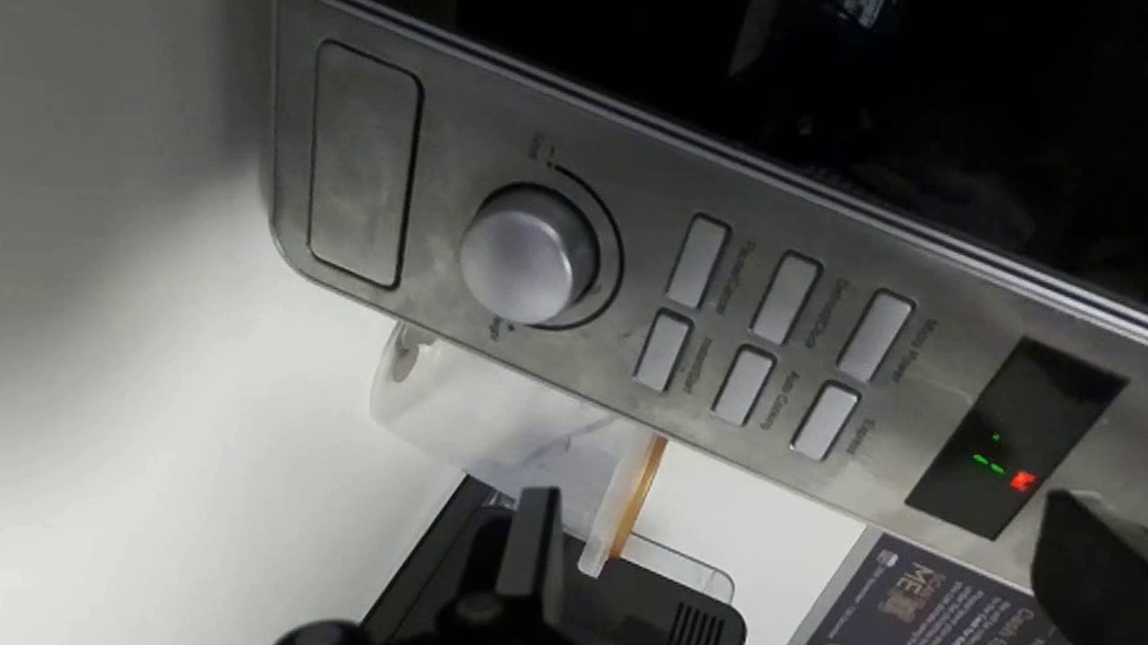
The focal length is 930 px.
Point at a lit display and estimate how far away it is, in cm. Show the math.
Pixel: (1018, 437)
Edges: (971, 408), (1054, 469)
Size in the image = √((1054 - 971)² + (469 - 408)²) = 103 px
Physical size ≈ 2.4 cm
Depth = focal length × physical size / size in the image = 930 × 2.4 / 103 = 21.7 cm
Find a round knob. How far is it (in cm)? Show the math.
Pixel: (530, 255)
Edges: (472, 220), (584, 293)
Size in the image = √((584 - 472)² + (293 - 220)²) = 134 px
Physical size ≈ 3.0 cm
Depth = focal length × physical size / size in the image = 930 × 3.0 / 134 = 20.8 cm
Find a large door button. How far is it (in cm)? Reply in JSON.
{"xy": [365, 166], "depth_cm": 22.8}
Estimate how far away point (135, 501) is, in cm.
27.1
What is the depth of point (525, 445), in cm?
44.3
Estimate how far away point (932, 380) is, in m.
0.210
